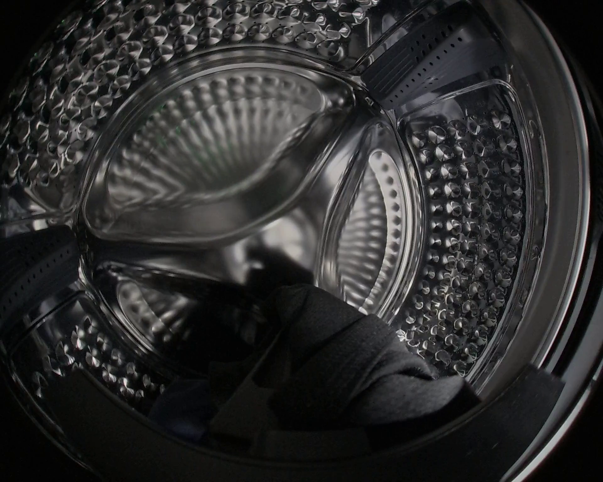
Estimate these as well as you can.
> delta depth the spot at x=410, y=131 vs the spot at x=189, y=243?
47 mm
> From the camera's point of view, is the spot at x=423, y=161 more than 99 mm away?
yep
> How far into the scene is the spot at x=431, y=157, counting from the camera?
186 mm
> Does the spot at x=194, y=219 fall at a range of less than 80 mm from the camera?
nope
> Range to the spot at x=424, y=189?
222 mm
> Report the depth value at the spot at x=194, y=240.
144 mm
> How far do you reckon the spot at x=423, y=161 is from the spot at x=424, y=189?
45 mm
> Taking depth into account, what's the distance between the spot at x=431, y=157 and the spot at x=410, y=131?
52 mm
